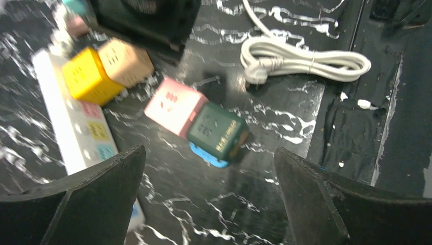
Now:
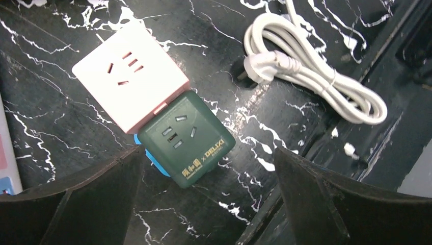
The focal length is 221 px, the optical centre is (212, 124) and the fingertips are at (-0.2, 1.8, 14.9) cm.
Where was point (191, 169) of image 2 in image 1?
[221, 144]
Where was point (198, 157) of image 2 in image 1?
[223, 135]
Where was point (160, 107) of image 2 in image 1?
[192, 115]
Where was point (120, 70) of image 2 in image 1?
[166, 104]
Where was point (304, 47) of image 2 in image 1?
[281, 47]
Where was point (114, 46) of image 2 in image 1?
[160, 93]
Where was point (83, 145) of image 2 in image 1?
[165, 165]
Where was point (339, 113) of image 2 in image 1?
[334, 79]
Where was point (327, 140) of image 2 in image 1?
[339, 104]
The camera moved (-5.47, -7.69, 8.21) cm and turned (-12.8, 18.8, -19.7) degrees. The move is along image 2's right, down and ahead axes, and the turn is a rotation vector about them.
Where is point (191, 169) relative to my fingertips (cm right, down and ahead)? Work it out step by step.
Match in image 1: (221, 144)
Lens distortion: small
Corrected for the turn = (221, 144) rotated by (12.8, -18.8, 19.7) degrees = (149, 84)
Parallax in y = 84 − 169 = -85 px
Pixels from centre = 84 − 124 = -40 px
Depth = (focal length × move down − pixels from centre × move ahead) ÷ parallax = (221 × (-7.69) − (-40) × 8.21) ÷ (-85) = (-1699.49 − (-328.4)) ÷ (-85) = -1371.09 ÷ (-85) = 16.1 cm
Right of the camera = (x − centre x) × depth ÷ focal length = (191 − 212) × 16.1 ÷ 221 = -1.5 cm
Down from the camera = (y − centre y) × depth ÷ focal length = (169 − 124) × 16.1 ÷ 221 = 3.3 cm
Offset = (right, down, depth) − fingertips = (-1.5, 3.3, 16.1) − (-0.2, 1.8, 14.9) = (-1.3, 1.5, 1.2) cm
Would closing now pinch that exact spot? no
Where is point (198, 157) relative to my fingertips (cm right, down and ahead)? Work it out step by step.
Match in image 1: (223, 135)
Lens distortion: small
Corrected for the turn = (223, 135) rotated by (12.8, -18.8, 19.7) degrees = (154, 75)
Parallax in y = 75 − 157 = -82 px
Pixels from centre = 75 − 124 = -49 px
Depth = (focal length × move down − pixels from centre × move ahead) ÷ parallax = (221 × (-7.69) − (-49) × 8.21) ÷ (-82) = (-1699.49 − (-402.29)) ÷ (-82) = -1297.2 ÷ (-82) = 15.8 cm
Right of the camera = (x − centre x) × depth ÷ focal length = (198 − 212) × 15.8 ÷ 221 = -1.0 cm
Down from the camera = (y − centre y) × depth ÷ focal length = (157 − 124) × 15.8 ÷ 221 = 2.4 cm
Offset = (right, down, depth) − fingertips = (-1.0, 2.4, 15.8) − (-0.2, 1.8, 14.9) = (-0.8, 0.6, 0.9) cm
Would closing now pinch that exact spot? maybe
